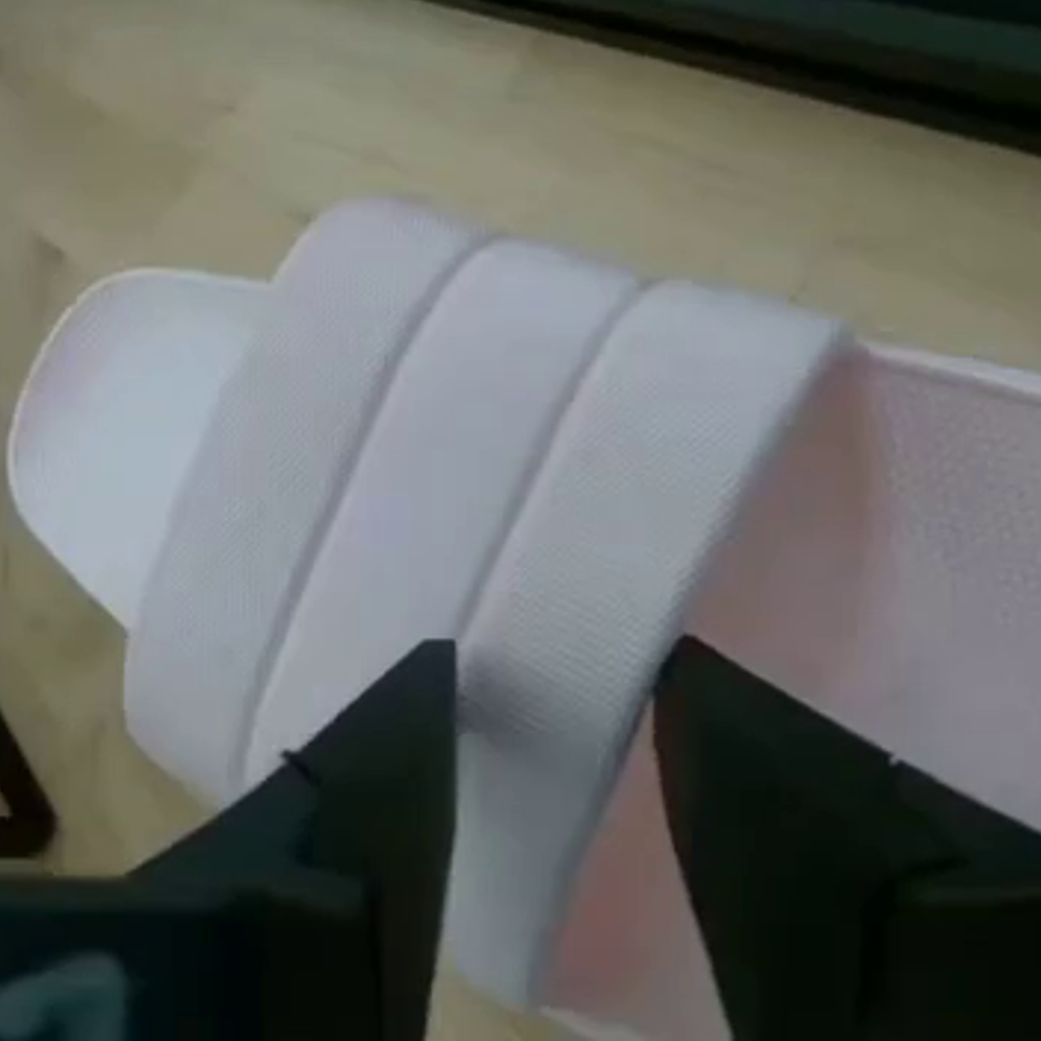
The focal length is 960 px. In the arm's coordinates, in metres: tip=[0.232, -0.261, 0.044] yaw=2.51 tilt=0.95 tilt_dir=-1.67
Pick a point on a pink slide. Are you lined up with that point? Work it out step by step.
Pink slide: pixel (471, 439)
Spot straight below the gripper: (550, 676)
Error right in the picture ≈ -0.002 m
Error up in the picture ≈ 0.026 m
Picture right, in the arm's axes = (cos(yaw), sin(yaw)) = (cos(2.51), sin(2.51)) = (-0.807, 0.590)
Picture up, in the arm's axes = (-sin(yaw), cos(yaw)) = (-0.590, -0.807)
Move = error right × picture right + error up × picture up = -0.002 × (-0.807, 0.590) + 0.026 × (-0.590, -0.807) = (-0.014, -0.022) m
New position = tip + move = (0.232, -0.261) + (-0.014, -0.022) = (0.218, -0.283) m
Distance to move = √((-0.014)² + (-0.022)²) = 0.026 m
Lined up (within 0.02 m)? 0.026 ≥ 0.02, so no
